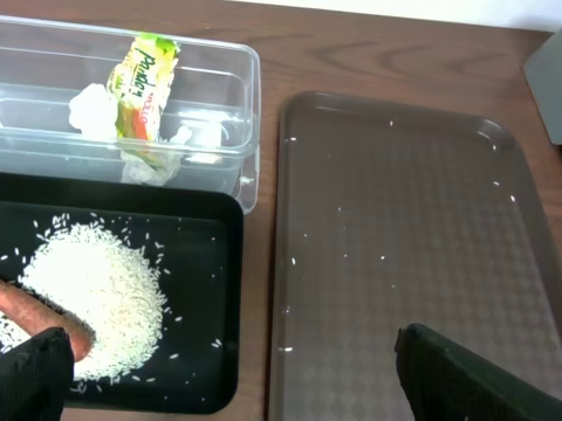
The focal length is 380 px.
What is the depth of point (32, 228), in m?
0.364
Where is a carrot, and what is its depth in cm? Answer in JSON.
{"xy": [31, 310], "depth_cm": 30.9}
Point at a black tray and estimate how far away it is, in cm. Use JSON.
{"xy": [200, 253], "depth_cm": 37.1}
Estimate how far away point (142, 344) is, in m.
0.326
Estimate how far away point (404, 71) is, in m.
0.530
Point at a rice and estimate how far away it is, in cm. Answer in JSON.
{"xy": [108, 287], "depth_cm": 34.5}
